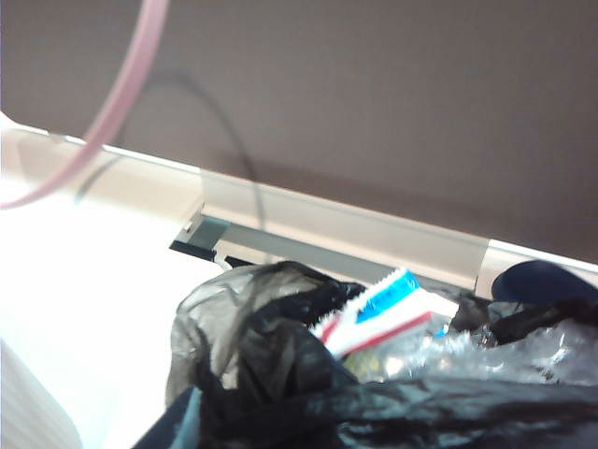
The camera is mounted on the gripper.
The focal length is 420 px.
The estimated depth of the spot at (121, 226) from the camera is 58.3 cm.
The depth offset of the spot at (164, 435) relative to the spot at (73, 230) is -50.2 cm.
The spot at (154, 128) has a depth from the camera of 59.4 cm.
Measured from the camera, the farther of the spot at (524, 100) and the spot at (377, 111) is the spot at (377, 111).
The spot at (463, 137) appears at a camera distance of 41.8 cm.
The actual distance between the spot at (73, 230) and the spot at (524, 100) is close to 56.0 cm.
